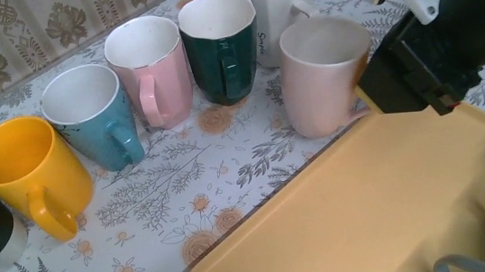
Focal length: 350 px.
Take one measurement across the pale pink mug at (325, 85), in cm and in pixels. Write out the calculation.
Actual size ≈ 11.6 cm
Opposite edges: (325, 15), (325, 135)
Apparent size = 135 - 15 = 120 px
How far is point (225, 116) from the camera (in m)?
0.445
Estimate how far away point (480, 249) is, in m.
0.320
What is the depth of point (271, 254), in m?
0.340
